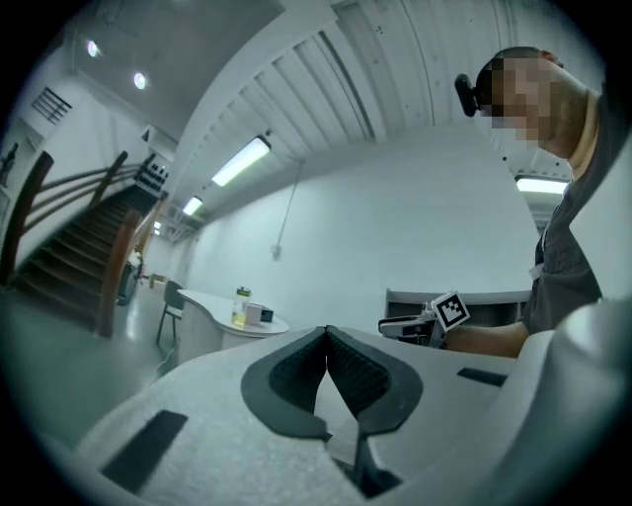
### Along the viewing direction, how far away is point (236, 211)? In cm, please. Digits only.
229.0

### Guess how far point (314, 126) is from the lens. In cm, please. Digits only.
128.9

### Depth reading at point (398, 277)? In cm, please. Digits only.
76.9

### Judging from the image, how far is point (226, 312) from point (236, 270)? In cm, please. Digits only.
101.0

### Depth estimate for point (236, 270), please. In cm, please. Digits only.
165.0

